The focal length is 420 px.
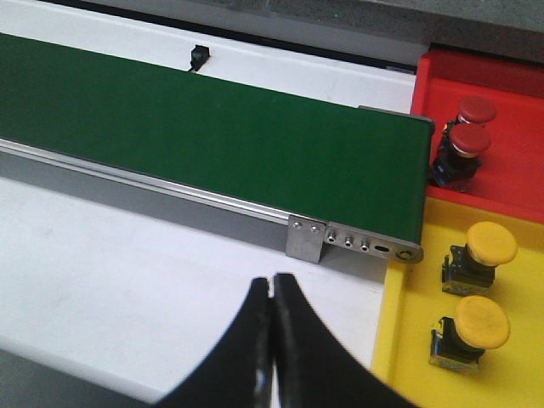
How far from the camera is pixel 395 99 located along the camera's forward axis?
55.5 centimetres

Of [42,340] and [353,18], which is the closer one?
[42,340]

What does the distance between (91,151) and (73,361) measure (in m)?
0.186

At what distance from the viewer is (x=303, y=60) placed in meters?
0.605

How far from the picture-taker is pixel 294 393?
0.064 m

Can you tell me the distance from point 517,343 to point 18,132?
497 millimetres

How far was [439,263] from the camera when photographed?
40.4 centimetres

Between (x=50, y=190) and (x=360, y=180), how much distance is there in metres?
0.332

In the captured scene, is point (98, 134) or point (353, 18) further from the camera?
point (353, 18)

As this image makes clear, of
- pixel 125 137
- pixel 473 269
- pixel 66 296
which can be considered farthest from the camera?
pixel 125 137

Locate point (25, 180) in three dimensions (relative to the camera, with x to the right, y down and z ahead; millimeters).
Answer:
(-270, -15, 468)

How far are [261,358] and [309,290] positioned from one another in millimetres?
321

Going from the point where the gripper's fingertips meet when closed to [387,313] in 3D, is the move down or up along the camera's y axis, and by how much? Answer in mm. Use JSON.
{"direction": "down", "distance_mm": 66}

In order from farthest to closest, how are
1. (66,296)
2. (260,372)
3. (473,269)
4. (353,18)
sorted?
(353,18) > (66,296) > (473,269) > (260,372)

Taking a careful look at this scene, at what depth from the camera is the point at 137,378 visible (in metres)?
0.342

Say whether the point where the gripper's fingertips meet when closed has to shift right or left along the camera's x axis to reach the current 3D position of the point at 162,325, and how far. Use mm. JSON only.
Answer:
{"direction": "left", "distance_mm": 96}

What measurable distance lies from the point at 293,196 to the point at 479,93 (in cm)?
34.5

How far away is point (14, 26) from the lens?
651 millimetres

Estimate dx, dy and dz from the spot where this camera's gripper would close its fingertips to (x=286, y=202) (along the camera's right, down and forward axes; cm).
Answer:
(1.1, -2.4, 24.7)

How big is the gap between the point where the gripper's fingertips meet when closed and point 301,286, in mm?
282

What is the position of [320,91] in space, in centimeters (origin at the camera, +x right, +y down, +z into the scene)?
(6.8, -13.9, 56.7)

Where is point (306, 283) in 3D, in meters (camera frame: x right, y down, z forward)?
(0.035, 0.084, 0.393)

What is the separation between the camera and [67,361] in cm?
35.0

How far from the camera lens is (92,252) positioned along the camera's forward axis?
1.354ft

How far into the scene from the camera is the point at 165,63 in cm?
60.2

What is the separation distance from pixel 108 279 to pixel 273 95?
0.809ft
